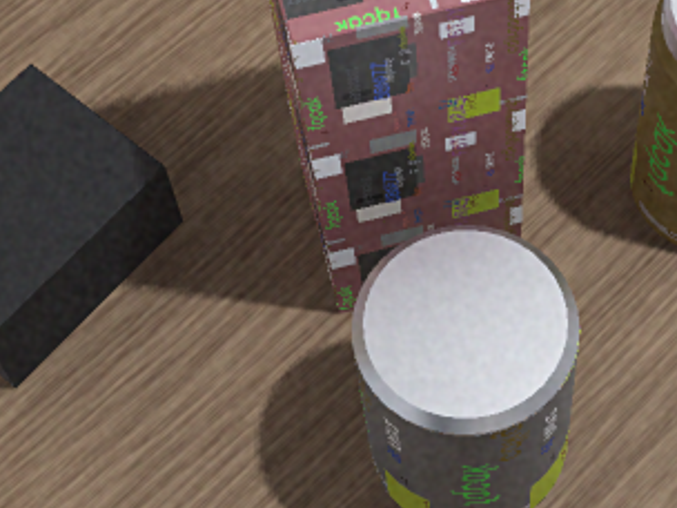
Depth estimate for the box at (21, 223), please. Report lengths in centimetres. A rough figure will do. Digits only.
67
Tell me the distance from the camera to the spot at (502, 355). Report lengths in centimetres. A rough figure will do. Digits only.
56
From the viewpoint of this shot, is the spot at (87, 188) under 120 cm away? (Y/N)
Y
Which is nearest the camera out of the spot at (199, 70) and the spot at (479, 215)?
spot at (479, 215)
